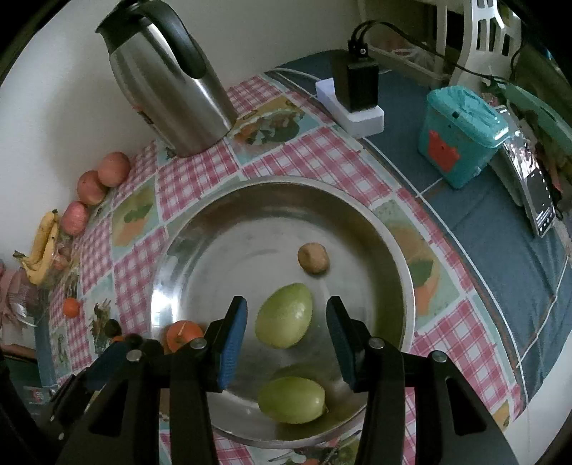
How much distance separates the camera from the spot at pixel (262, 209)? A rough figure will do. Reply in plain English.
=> Estimated at 0.21 m.
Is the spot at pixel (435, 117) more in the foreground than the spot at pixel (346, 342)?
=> no
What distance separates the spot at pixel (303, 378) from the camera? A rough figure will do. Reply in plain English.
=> 0.14 m.
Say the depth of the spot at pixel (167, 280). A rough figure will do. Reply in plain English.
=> 0.20 m or so.
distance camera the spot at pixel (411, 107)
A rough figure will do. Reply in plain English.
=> Somewhere near 0.23 m.
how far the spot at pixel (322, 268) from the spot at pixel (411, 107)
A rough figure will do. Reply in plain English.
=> Approximately 0.27 m.
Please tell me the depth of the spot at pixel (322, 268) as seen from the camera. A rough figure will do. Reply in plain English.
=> Close to 0.17 m.
